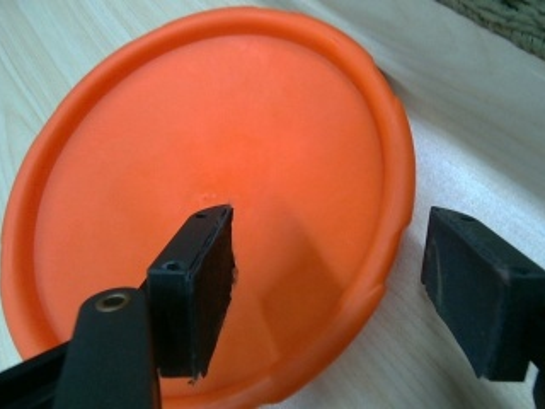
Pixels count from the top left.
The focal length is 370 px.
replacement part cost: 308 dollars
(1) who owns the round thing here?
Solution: can't tell from the photo
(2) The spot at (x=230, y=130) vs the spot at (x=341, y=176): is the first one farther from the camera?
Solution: Yes.
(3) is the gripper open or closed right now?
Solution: it's open
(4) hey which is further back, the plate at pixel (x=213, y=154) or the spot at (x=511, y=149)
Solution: plate at pixel (x=213, y=154)
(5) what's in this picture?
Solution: a round orange plastic disc with a raised rim lies on a pale wood-grain surface, with black gripper fingers reaching in from the bottom and right.
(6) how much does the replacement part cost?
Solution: the replacement part costs 308 dollars.
